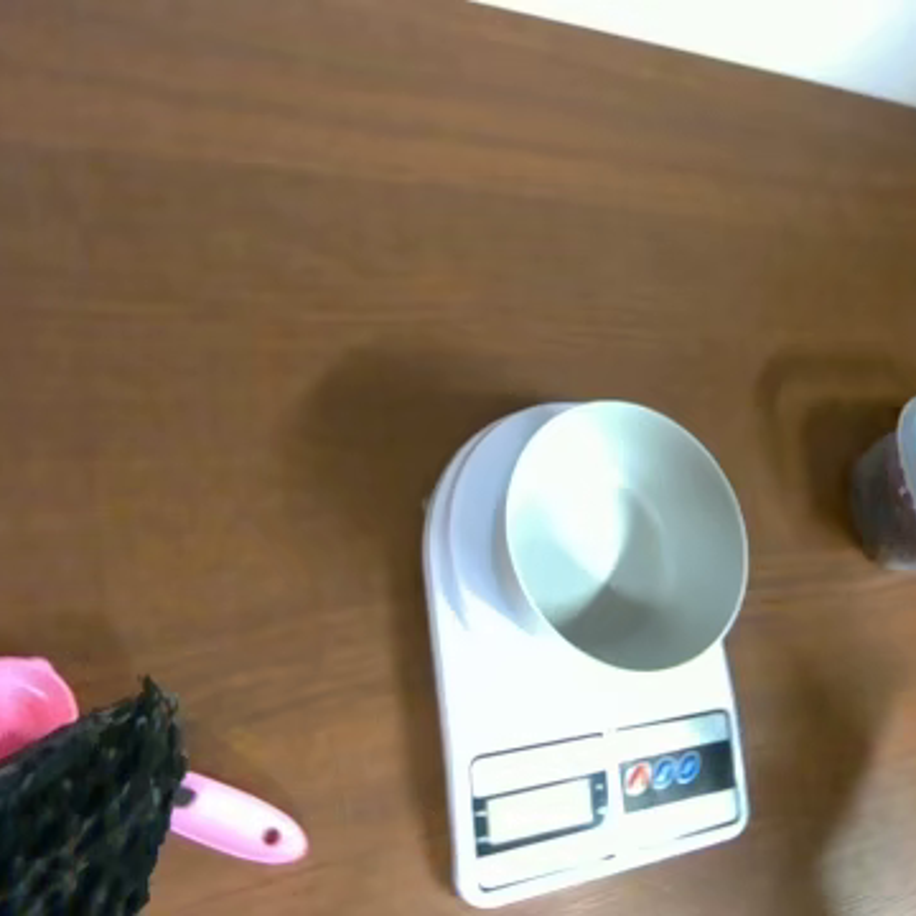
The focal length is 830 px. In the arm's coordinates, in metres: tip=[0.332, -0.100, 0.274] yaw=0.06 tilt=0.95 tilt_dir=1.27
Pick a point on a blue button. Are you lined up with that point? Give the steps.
Blue button: pixel (688, 774)
Where the gripper would land if it went straight down: (263, 796)
Gap right in the picture ≈ 0.195 m
Gap up in the picture ≈ 0.013 m
Picture right, in the arm's axes = (cos(yaw), sin(yaw)) = (cos(0.06), sin(0.06)) = (0.998, 0.060)
Picture up, in the arm's axes = (-sin(yaw), cos(yaw)) = (-0.060, 0.998)
Move = gap right · picture right + gap up · picture up = 0.195 · (0.998, 0.060) + 0.013 · (-0.060, 0.998) = (0.194, 0.025) m
Goal = tip + move = (0.332, -0.100) + (0.194, 0.025) = (0.526, -0.075) m
Distance to move = √(0.194² + 0.025²) = 0.196 m
Lined up (within 0.02 m)? 0.196 ≥ 0.02, so no
